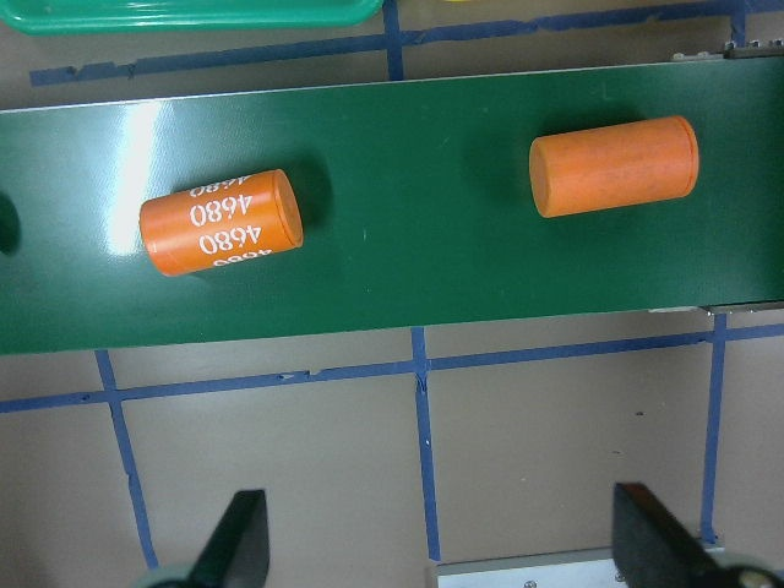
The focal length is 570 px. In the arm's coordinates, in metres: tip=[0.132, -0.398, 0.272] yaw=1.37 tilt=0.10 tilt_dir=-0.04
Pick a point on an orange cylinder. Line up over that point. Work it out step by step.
Orange cylinder: at (641, 162)
Going straight down, the gripper lands at: (408, 318)
Error right in the image ~ 0.128 m
Error up in the image ~ 0.092 m
Image right, in the arm's axes = (cos(yaw), sin(yaw)) = (cos(1.37), sin(1.37)) = (0.199, 0.980)
Image up, in the arm's axes = (-sin(yaw), cos(yaw)) = (-0.980, 0.199)
Move = error right * image right + error up * image up = 0.128 * (0.199, 0.980) + 0.092 * (-0.980, 0.199) = (-0.065, 0.144) m
Target = tip + move = (0.132, -0.398) + (-0.065, 0.144) = (0.067, -0.254) m
Distance to move = sqrt((-0.065)**2 + 0.144**2) = 0.158 m
Lined up to begin with (within 0.02 m)? 0.158 >= 0.02, so no
